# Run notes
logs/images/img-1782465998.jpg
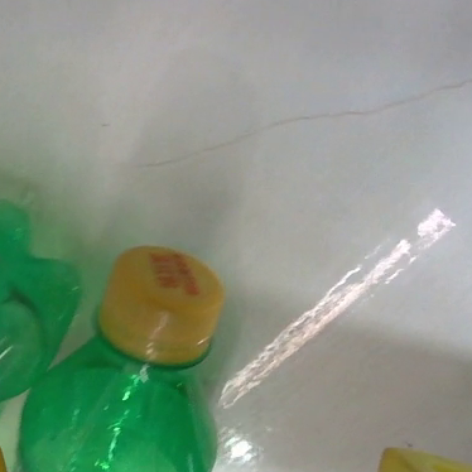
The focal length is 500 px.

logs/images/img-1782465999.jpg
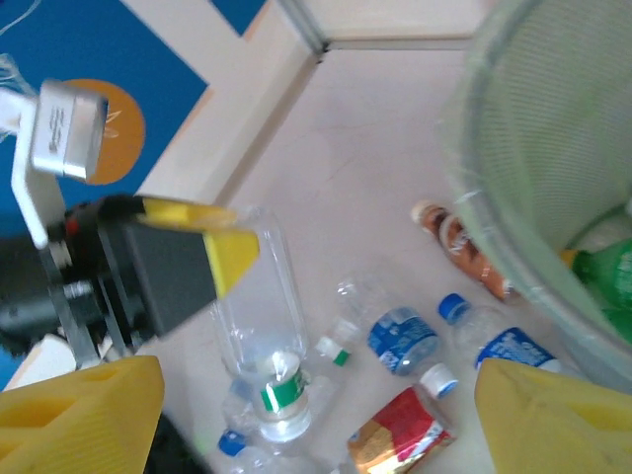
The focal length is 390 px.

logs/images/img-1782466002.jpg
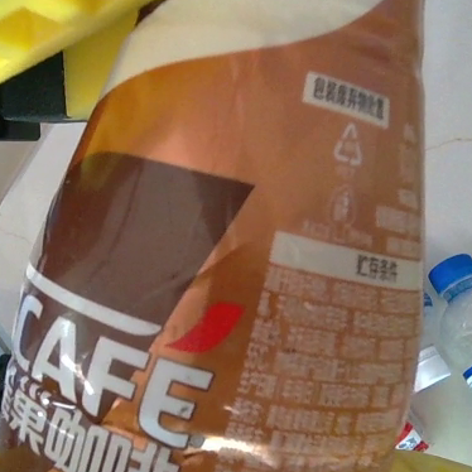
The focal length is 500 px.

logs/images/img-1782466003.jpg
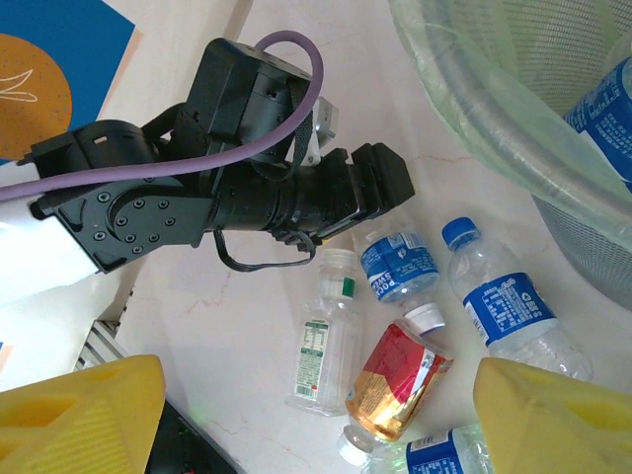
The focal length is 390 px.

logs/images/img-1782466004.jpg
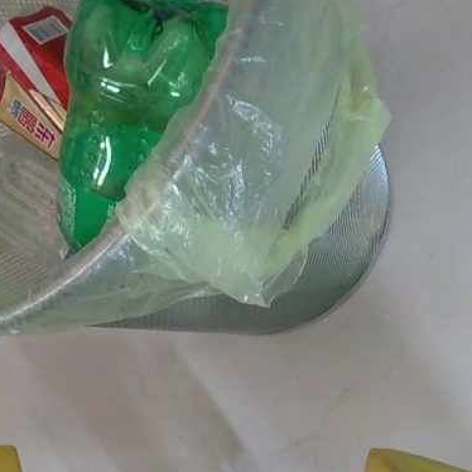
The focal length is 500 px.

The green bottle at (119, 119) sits 13 centimetres from the gripper's fingertips.
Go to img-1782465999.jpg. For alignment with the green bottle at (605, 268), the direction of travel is right.
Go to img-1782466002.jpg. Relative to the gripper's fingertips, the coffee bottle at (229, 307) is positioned 0 centimetres to the right, 5 centimetres up and 2 centimetres back.
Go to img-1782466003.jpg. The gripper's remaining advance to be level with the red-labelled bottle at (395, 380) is 17 centimetres.
